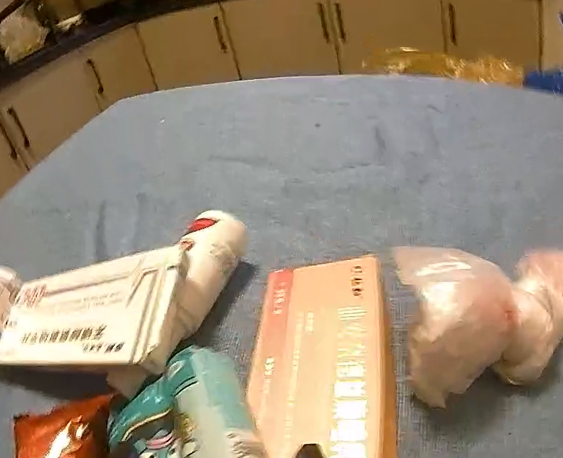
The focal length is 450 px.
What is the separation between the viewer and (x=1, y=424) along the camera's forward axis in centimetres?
16.1

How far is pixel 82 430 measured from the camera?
12.8 centimetres

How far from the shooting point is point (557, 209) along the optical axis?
0.248 m

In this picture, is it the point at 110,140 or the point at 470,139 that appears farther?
the point at 110,140

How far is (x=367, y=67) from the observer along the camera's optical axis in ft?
3.120

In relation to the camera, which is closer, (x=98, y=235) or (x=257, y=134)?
(x=98, y=235)

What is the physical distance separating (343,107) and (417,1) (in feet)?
3.802

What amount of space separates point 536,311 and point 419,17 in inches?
56.08

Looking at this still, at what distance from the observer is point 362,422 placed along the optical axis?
0.123 metres

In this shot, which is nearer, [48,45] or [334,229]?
[334,229]

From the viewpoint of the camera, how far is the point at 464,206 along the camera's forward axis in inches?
10.05

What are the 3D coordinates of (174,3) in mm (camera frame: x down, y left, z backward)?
(-872, 354, -1496)

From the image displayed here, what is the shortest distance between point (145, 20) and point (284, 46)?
1.741 ft

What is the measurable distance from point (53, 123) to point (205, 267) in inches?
47.92

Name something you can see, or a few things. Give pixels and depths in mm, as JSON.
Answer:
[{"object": "orange box", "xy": [324, 375], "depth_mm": 138}, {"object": "knotted plastic bag", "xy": [476, 325], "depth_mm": 125}, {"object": "long white box", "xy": [85, 317], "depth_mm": 168}, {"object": "white bottle", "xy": [216, 259], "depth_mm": 198}]

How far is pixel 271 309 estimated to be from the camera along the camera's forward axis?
165 millimetres

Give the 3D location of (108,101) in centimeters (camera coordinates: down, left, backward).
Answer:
(-46.9, 57.1, -141.8)

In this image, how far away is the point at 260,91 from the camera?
47.0 cm
